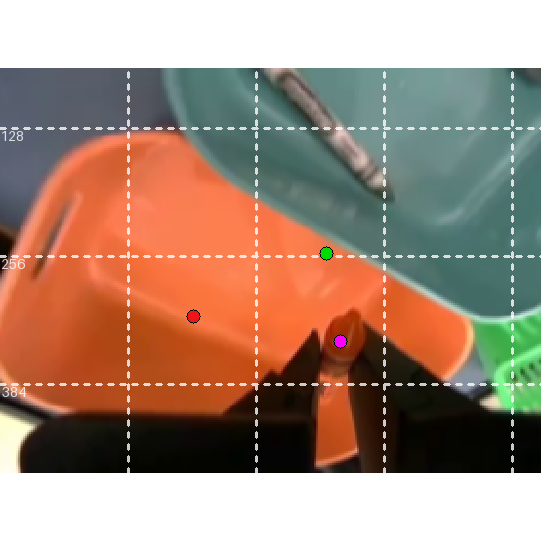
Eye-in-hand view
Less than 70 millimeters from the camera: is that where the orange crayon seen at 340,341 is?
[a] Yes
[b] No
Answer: b
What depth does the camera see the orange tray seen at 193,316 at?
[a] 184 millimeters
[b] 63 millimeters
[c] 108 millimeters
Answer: a
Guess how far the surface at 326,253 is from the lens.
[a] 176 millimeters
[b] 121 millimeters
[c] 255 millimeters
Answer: a
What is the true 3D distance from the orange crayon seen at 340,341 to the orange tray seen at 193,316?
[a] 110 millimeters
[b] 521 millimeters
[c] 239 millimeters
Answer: a
